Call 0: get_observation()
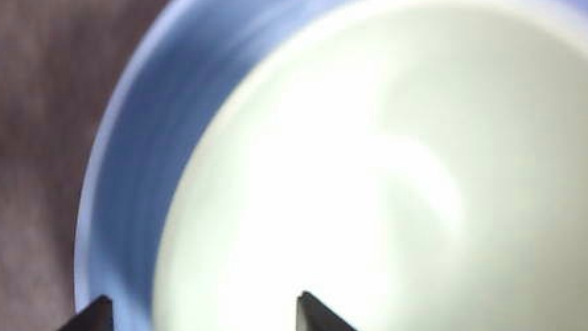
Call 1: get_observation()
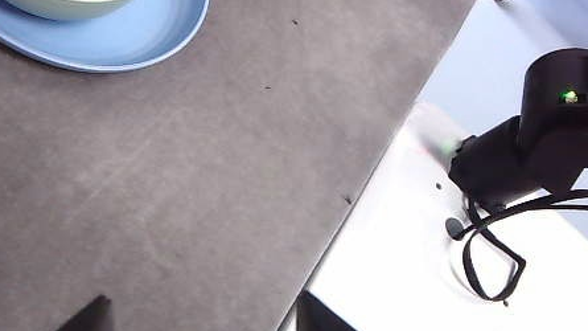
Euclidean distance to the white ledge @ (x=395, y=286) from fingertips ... 35.8 centimeters
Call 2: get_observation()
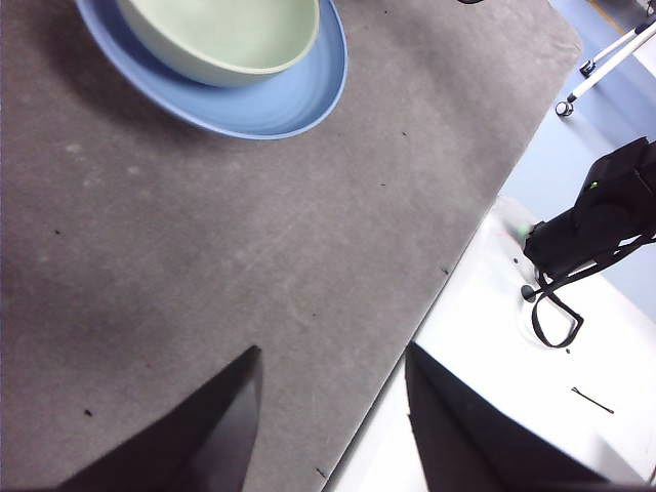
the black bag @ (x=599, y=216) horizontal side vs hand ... right
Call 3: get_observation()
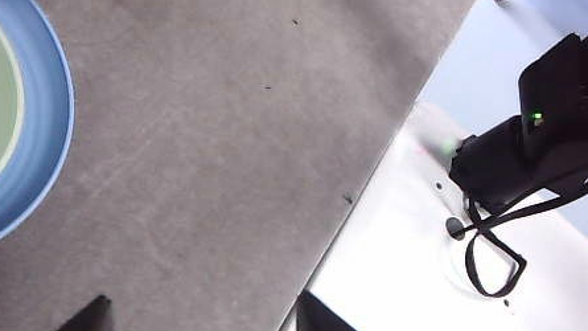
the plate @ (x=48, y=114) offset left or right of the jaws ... left by 8.8 centimeters
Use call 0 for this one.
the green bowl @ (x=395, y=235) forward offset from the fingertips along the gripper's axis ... 6.7 centimeters
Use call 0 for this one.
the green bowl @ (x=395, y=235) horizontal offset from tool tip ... right by 5.9 centimeters
